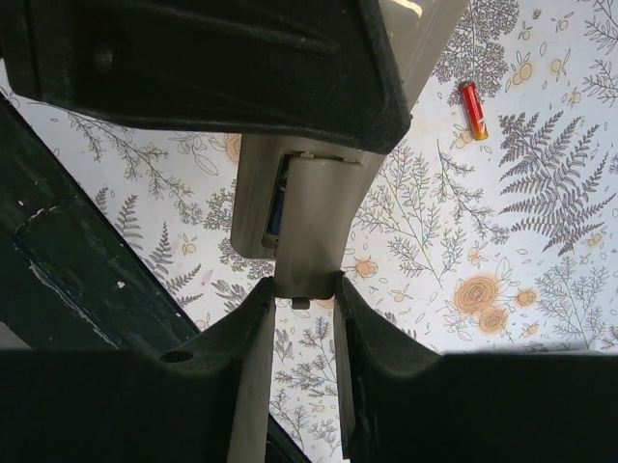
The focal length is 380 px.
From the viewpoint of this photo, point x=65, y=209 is 27.2 cm away.
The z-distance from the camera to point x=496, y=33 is 26.3 cm.
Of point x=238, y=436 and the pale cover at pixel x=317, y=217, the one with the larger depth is the pale cover at pixel x=317, y=217.
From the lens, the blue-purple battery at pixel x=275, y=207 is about 14.5 cm away.
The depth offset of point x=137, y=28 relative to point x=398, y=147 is -21.6 cm.
